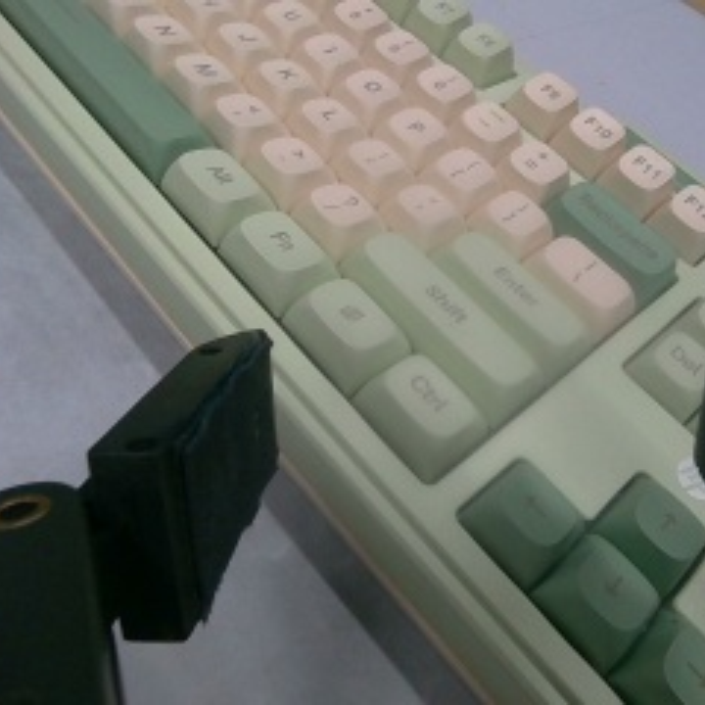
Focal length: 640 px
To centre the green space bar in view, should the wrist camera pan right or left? left
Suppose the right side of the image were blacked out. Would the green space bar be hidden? no
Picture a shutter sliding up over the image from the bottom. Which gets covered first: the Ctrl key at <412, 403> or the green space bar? the Ctrl key
